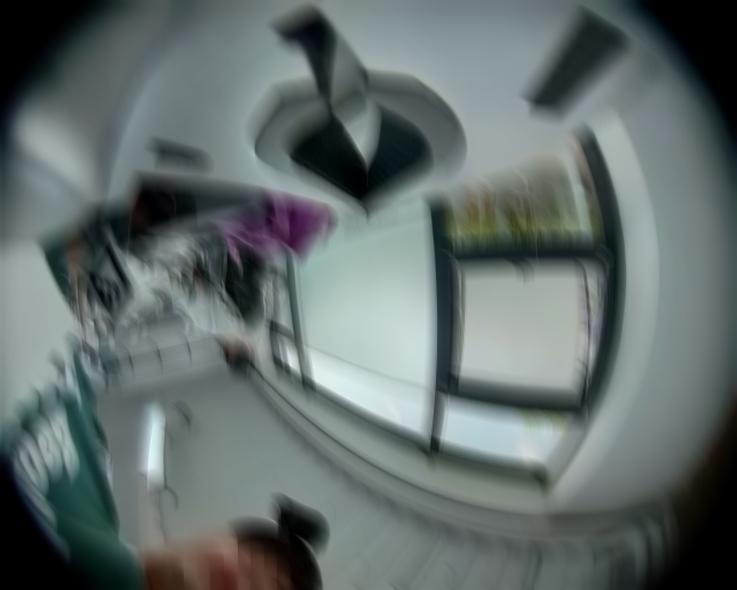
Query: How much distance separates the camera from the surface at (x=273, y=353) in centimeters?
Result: 256.0 cm.
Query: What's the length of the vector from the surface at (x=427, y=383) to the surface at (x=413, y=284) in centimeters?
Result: 66.2 cm.
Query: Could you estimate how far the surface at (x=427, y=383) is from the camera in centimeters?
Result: 105.0 cm.
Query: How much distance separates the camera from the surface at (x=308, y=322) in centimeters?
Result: 188.6 cm.
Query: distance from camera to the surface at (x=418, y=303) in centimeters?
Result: 106.6 cm.
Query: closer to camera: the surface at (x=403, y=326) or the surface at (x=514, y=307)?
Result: The surface at (x=514, y=307).
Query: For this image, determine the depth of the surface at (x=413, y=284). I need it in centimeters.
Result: 107.7 cm.
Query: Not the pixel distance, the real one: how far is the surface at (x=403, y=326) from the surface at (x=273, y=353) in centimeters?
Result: 236.8 cm.
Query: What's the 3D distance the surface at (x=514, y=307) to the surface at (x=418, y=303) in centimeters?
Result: 56.4 cm.
